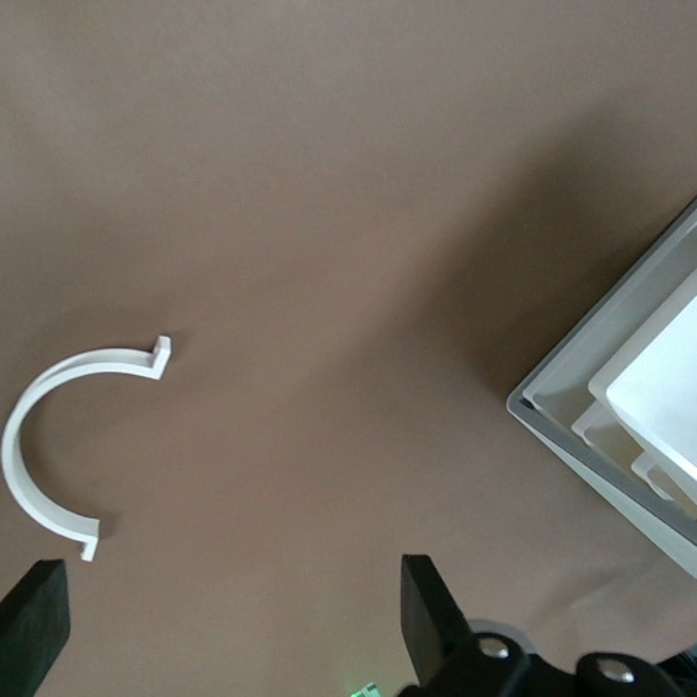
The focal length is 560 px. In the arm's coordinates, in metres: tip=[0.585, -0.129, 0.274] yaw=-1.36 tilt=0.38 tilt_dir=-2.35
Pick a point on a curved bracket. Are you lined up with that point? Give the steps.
Curved bracket: pixel (141, 363)
Spot straight below the gripper: (176, 296)
Offset right in the picture ≈ -0.031 m
Offset up in the picture ≈ -0.043 m
Picture right, in the arm's axes = (cos(yaw), sin(yaw)) = (cos(-1.36), sin(-1.36)) = (0.209, -0.978)
Picture up, in the arm's axes = (-sin(yaw), cos(yaw)) = (0.978, 0.209)
Move = offset right * picture right + offset up * picture up = -0.031 * (0.209, -0.978) + (-0.043) * (0.978, 0.209) = (-0.049, 0.021) m
Goal = tip + move = (0.585, -0.129) + (-0.049, 0.021) = (0.536, -0.108) m
Distance to move = sqrt((-0.049)^2 + 0.021^2) = 0.053 m
Lined up (within 0.02 m)? 0.053 >= 0.02, so no
